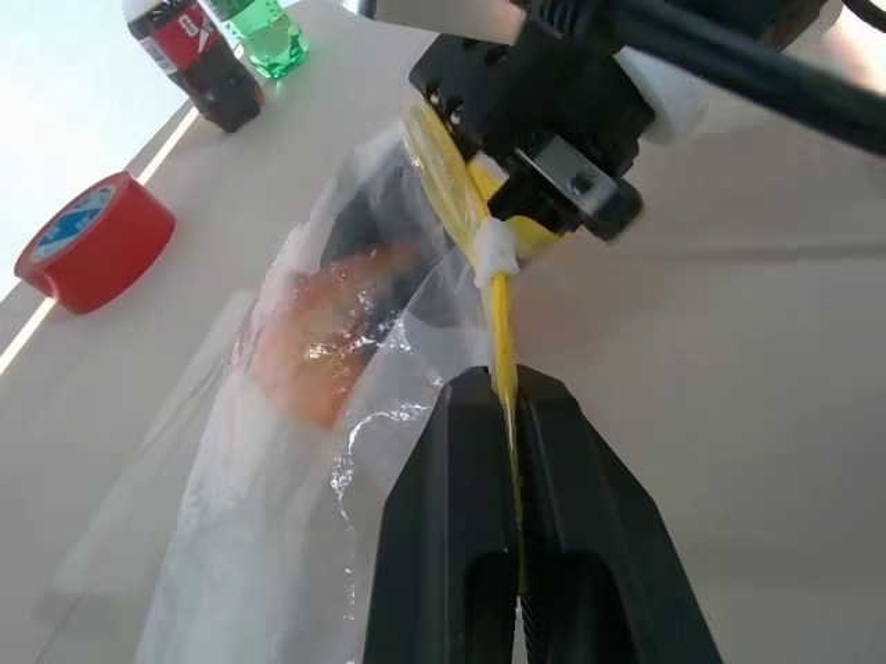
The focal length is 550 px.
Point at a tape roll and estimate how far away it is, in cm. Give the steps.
Location: (112, 231)
Edge pixels: (50, 295), (147, 191)
Span in the image = √((147 − 50)² + (295 − 191)²) = 142 px
True span ≈ 10.2 cm
Depth = focal length × true span ÷ span in the image = 550 × 10.2 ÷ 142 = 39.5 cm
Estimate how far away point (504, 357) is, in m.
0.087
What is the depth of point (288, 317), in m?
0.236
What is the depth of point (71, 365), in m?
0.354
